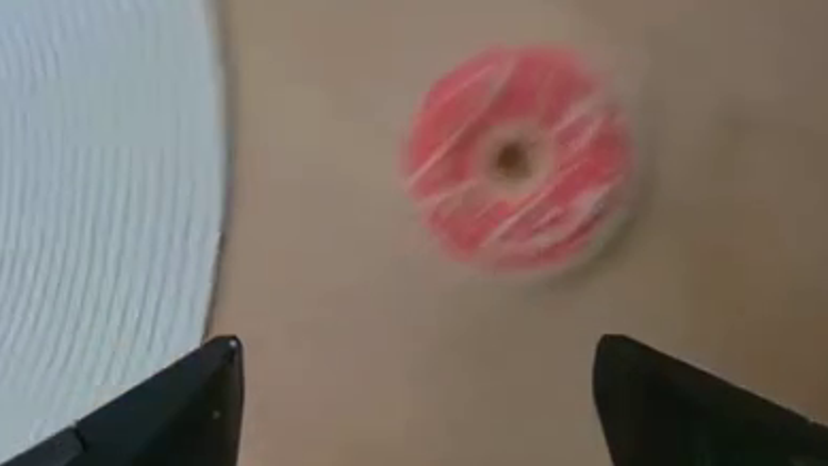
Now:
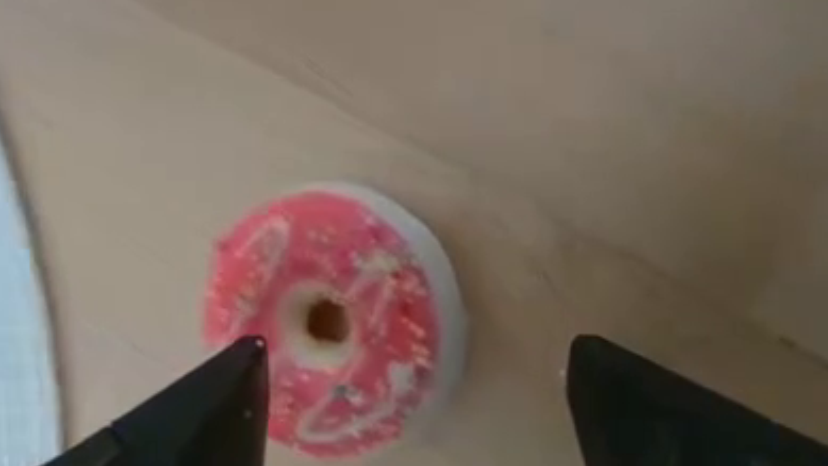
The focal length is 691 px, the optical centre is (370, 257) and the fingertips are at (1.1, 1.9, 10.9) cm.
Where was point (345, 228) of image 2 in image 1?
[561, 76]
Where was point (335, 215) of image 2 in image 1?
[552, 65]
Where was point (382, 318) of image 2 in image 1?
[581, 151]
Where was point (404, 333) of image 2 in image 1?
[598, 166]
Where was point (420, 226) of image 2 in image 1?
[625, 86]
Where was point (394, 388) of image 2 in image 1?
[581, 213]
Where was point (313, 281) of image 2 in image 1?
[522, 119]
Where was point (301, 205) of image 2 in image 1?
[522, 54]
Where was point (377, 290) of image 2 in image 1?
[582, 128]
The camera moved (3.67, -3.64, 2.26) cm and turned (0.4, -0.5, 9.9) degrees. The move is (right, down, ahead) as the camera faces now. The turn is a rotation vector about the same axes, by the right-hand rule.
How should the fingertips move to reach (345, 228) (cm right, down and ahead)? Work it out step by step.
Same point in image 1: (561, 76)
Lens distortion: small
Corrected for the turn = (561, 76) rotated by (-0.4, 0.5, -9.9) degrees = (533, 50)
Disparity in x = 533 − 345 = 188 px
Pixels from centre = 533 − 370 = 163 px
Depth = (focal length × move right − pixels from centre × move ahead) ÷ disparity = (691 × 3.67 − 163 × 2.26) ÷ 188 = (2535.97 − 368.38) ÷ 188 = 2167.59 ÷ 188 = 11.5 cm
Right of the camera = (x − centre x) × depth ÷ focal length = (345 − 370) × 11.5 ÷ 691 = -0.4 cm
Down from the camera = (y − centre y) × depth ÷ focal length = (228 − 257) × 11.5 ÷ 691 = -0.5 cm
From the fingertips = (right, down, depth) − fingertips = (-0.4, -0.5, 11.5) − (1.1, 1.9, 10.9) = (-1.5, -2.4, 0.6) cm
Between the fingers? no
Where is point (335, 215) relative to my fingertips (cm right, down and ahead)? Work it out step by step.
Same point in image 1: (552, 65)
Lens distortion: small
Corrected for the turn = (552, 65) rotated by (-0.4, 0.5, -9.9) degrees = (523, 41)
Disparity in x = 523 − 335 = 188 px
Pixels from centre = 523 − 370 = 153 px
Depth = (focal length × move right − pixels from centre × move ahead) ÷ disparity = (691 × 3.67 − 153 × 2.26) ÷ 188 = (2535.97 − 345.78) ÷ 188 = 2190.19 ÷ 188 = 11.6 cm
Right of the camera = (x − centre x) × depth ÷ focal length = (335 − 370) × 11.6 ÷ 691 = -0.6 cm
Down from the camera = (y − centre y) × depth ÷ focal length = (215 − 257) × 11.6 ÷ 691 = -0.7 cm
From the fingertips = (right, down, depth) − fingertips = (-0.6, -0.7, 11.6) − (1.1, 1.9, 10.9) = (-1.7, -2.6, 0.7) cm
Between the fingers? no
